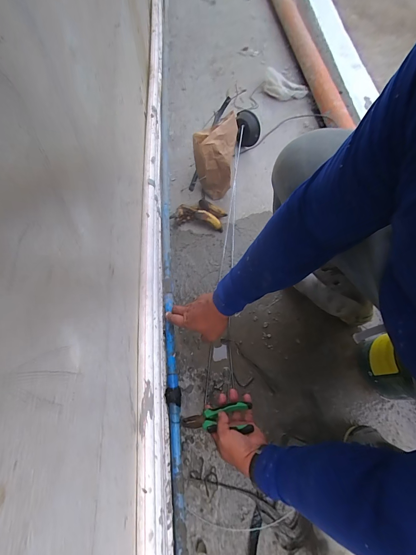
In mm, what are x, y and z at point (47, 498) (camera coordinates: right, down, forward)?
(-92, 127, 154)

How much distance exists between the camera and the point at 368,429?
0.60 meters

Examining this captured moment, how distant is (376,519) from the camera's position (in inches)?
10.62

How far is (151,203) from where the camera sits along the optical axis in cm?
58.3

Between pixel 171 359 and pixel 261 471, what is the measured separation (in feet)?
0.93

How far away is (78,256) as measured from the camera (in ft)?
0.73

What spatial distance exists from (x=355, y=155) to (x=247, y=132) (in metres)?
0.78

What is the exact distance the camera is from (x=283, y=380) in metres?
0.70

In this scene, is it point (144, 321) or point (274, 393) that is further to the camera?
point (274, 393)

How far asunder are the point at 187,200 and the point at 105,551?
85.6 cm

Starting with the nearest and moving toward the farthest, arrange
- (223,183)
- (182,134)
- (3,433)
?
(3,433) → (223,183) → (182,134)

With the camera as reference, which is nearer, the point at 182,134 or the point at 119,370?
the point at 119,370

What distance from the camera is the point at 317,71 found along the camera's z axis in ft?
3.61

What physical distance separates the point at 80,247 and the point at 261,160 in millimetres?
934

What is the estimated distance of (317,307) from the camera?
0.77 metres

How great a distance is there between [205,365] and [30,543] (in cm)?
58.1

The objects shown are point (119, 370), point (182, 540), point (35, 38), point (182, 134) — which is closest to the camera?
point (35, 38)

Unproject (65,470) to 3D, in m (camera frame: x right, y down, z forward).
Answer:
(-0.095, 0.129, 0.179)

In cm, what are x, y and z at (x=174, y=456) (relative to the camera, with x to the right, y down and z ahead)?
(-7.1, 37.7, 56.4)

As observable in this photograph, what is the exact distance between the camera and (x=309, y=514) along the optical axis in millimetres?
343

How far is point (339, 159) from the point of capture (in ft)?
1.00

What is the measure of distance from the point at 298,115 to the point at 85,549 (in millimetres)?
1344

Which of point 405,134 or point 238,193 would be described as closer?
point 405,134
